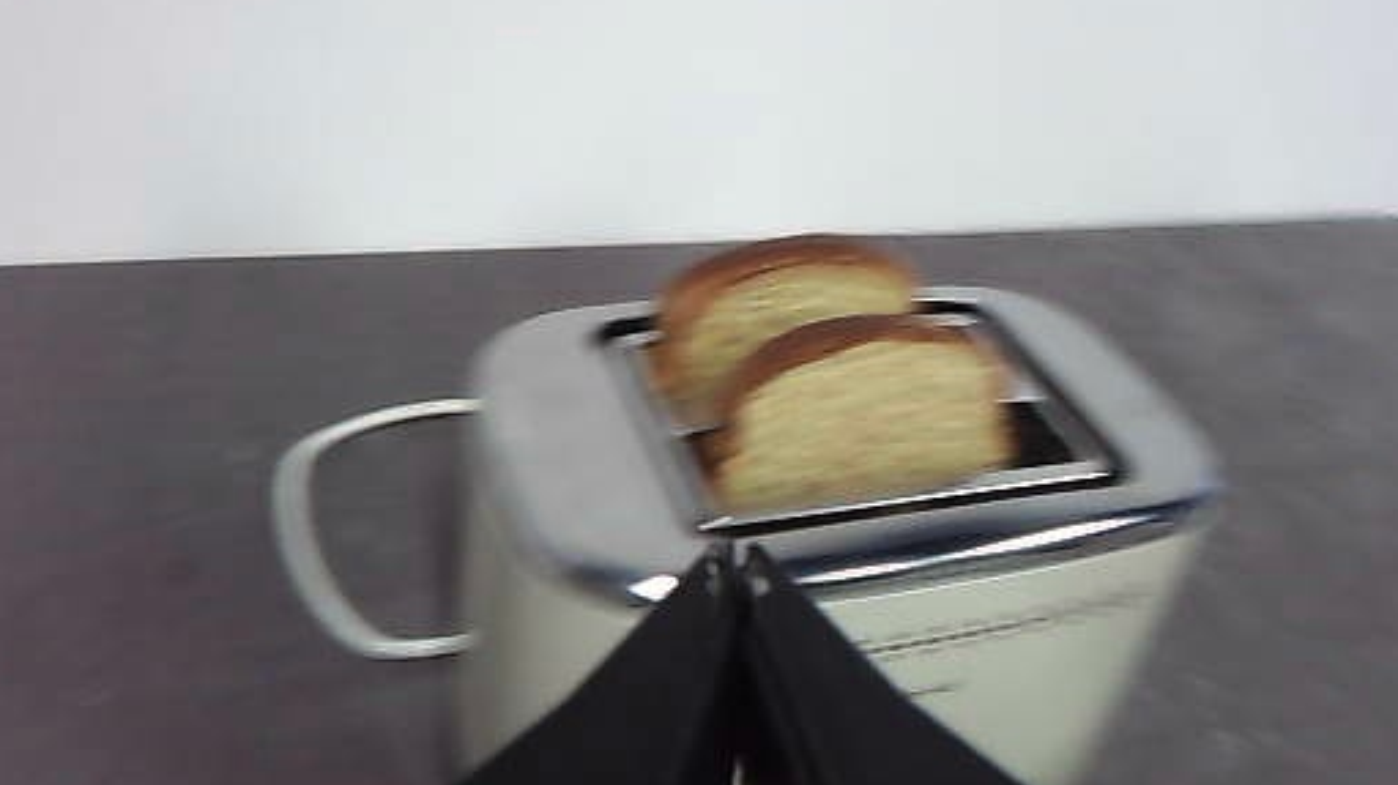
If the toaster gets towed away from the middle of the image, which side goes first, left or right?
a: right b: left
a
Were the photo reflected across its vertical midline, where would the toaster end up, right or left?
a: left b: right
a
